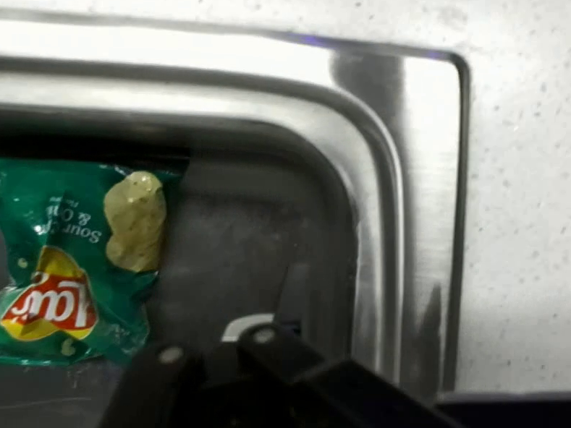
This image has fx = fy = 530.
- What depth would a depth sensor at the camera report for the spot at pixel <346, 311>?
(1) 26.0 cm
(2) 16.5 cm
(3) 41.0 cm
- (1) 26.0 cm
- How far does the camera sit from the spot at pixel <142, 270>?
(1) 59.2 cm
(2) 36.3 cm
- (2) 36.3 cm
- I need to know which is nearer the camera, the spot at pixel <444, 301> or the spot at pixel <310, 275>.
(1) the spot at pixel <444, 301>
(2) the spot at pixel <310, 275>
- (1) the spot at pixel <444, 301>
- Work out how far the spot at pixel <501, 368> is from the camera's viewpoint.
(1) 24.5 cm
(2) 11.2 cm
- (1) 24.5 cm
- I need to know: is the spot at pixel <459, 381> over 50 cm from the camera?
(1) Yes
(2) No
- (2) No
